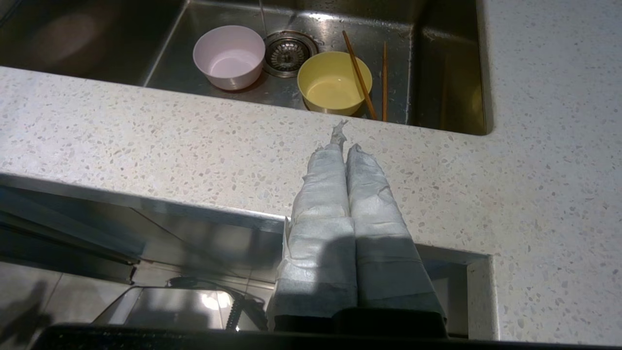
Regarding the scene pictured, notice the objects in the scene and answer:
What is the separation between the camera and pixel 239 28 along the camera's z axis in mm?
556

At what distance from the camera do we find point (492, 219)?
224 millimetres

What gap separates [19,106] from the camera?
10.49 inches

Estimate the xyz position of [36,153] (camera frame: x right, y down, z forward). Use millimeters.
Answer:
(-221, -18, 249)

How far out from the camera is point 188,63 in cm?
57.8

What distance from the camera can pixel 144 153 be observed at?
0.249 m

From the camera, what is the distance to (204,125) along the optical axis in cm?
26.0

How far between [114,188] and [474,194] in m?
0.270

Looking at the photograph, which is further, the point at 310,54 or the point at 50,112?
the point at 310,54

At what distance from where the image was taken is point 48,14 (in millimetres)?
393

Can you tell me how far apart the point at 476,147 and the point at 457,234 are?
0.251ft

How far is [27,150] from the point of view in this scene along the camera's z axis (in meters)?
0.250

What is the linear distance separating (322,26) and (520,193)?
0.512 metres

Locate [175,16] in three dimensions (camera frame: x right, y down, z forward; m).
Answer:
(-0.271, -0.316, 0.614)

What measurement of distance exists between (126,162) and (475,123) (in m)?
0.302

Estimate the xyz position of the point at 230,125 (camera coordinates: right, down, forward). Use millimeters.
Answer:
(-68, -42, 260)

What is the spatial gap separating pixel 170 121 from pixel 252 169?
0.276ft

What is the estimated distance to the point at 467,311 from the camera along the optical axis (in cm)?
22.9

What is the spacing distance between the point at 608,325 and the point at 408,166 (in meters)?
0.156

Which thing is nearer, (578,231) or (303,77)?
(578,231)

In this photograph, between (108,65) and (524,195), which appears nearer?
(524,195)
